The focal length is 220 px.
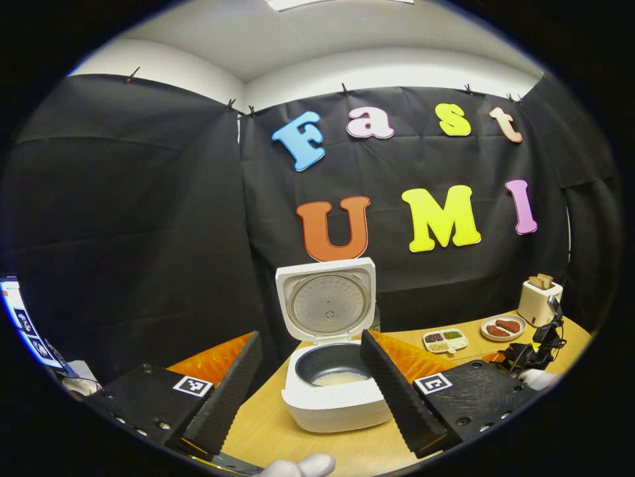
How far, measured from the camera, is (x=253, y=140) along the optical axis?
926 mm

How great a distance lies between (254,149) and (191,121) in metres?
0.365

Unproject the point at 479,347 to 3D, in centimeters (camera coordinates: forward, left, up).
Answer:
(42.6, -50.9, -38.4)

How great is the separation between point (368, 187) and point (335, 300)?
0.564m

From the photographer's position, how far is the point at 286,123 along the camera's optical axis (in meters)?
0.913

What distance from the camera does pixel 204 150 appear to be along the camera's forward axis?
2.361 ft

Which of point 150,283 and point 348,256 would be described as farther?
point 348,256

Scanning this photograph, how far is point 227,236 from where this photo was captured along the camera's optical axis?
2.678 feet

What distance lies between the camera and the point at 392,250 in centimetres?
80.8

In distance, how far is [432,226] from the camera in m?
0.774

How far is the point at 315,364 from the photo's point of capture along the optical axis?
450 mm

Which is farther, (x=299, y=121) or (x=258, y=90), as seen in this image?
(x=258, y=90)

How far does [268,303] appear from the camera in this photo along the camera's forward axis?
90.1 cm

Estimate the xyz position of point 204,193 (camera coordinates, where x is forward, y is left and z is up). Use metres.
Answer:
(0.728, 0.445, 0.203)

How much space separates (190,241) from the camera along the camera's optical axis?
66.4cm

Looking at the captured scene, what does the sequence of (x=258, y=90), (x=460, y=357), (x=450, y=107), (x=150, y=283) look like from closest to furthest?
(x=460, y=357) < (x=150, y=283) < (x=450, y=107) < (x=258, y=90)

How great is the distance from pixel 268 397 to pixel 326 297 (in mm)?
355

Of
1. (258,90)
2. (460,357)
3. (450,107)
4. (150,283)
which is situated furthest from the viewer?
(258,90)

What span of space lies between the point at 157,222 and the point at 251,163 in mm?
553

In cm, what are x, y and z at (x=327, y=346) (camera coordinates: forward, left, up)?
(46.9, -2.4, -31.0)

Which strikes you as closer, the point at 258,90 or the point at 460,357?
the point at 460,357

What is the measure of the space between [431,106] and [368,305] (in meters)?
1.075

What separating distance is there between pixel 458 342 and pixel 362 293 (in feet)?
1.350
